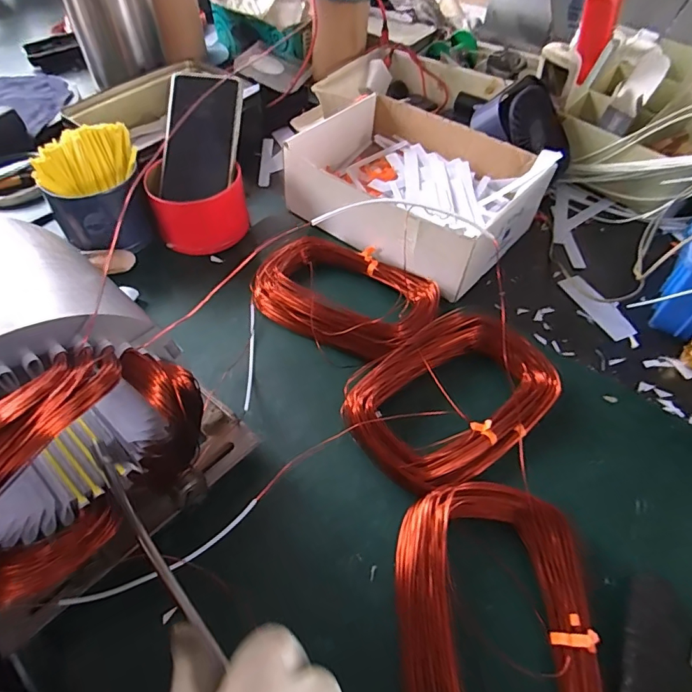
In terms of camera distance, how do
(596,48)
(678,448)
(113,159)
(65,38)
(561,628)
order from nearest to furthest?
(561,628) < (678,448) < (113,159) < (596,48) < (65,38)

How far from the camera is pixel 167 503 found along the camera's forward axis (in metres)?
0.307

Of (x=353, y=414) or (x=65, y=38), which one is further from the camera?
(x=65, y=38)

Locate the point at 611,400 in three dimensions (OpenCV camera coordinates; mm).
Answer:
(234, 50, 419)

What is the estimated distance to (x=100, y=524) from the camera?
0.254 metres

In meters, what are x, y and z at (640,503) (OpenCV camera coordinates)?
(0.225, 0.123, 0.358)

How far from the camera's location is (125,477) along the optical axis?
27.2 cm

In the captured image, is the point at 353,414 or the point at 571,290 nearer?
the point at 353,414

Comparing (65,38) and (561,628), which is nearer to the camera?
(561,628)

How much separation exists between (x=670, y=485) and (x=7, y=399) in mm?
443

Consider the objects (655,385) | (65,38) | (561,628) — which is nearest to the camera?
(561,628)

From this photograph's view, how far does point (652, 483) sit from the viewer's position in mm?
369

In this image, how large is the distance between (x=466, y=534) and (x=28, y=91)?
85.8 centimetres

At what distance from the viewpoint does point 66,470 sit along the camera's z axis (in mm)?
256

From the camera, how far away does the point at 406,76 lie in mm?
744

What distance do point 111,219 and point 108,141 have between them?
0.258 ft

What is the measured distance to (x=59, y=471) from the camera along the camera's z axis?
0.828ft

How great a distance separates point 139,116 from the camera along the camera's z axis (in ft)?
2.092

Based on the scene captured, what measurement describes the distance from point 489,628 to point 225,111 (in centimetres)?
52.6

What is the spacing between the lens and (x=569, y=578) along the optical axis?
0.299 m

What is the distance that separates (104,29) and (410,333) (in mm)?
683

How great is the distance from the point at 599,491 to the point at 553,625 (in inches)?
4.53

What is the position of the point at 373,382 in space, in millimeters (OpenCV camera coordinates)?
(22, 32, 391)
